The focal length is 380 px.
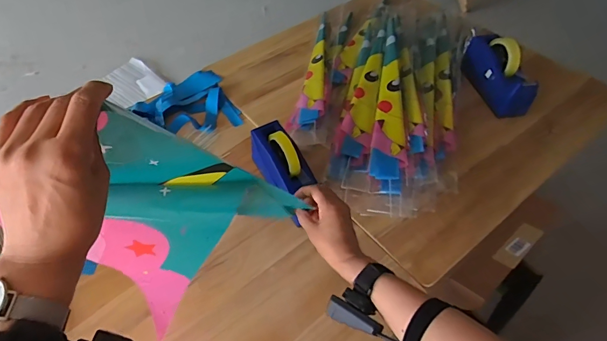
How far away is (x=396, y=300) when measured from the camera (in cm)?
51.1

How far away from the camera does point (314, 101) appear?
910 millimetres

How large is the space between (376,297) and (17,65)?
2.216 meters

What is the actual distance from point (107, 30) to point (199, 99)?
191.5 cm

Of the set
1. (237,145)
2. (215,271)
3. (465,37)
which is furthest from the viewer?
(465,37)

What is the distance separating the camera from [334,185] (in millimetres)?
802

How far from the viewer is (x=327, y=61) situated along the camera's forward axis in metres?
1.032

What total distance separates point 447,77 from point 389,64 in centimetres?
14.9

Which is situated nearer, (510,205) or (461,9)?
(510,205)

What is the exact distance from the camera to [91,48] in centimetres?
222.8

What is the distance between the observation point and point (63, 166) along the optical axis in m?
0.231

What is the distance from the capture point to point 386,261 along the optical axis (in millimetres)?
742

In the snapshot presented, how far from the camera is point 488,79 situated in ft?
3.215

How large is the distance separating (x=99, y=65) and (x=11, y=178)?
7.423ft

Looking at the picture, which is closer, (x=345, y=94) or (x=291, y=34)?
(x=345, y=94)

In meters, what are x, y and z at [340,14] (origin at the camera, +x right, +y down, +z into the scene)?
(0.114, -0.490, 1.178)

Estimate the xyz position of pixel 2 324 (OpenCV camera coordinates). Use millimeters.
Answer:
(-185, 95, 219)

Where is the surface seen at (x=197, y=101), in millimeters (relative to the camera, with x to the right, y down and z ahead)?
(-279, -183, 962)

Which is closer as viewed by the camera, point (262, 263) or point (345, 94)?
point (262, 263)

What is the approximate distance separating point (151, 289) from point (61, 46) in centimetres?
240.6

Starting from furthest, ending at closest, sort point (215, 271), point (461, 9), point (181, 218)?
point (461, 9) → point (215, 271) → point (181, 218)

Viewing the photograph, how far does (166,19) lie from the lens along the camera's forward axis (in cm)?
244.9

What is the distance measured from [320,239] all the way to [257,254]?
179mm
